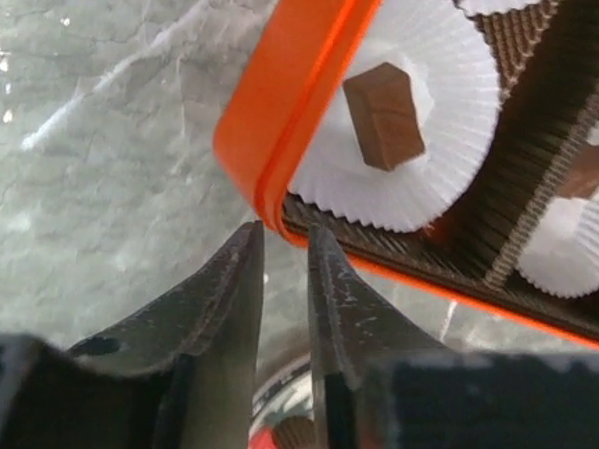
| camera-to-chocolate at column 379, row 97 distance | 21.1 centimetres |
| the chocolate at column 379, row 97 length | 3.5 centimetres |
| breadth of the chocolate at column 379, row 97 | 2.3 centimetres |
